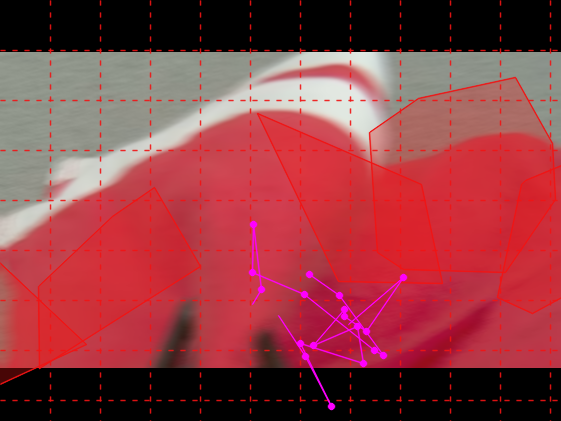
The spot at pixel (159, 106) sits 0.243 m from the camera.
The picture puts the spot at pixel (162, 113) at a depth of 0.242 m.
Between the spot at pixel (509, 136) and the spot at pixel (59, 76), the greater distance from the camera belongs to the spot at pixel (59, 76).
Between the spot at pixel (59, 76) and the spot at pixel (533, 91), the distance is 0.245 m.
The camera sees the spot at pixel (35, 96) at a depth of 0.240 m.
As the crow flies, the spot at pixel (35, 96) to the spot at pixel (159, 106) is 0.067 m.
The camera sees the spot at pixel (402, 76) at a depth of 0.264 m.
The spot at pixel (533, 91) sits 0.268 m from the camera.
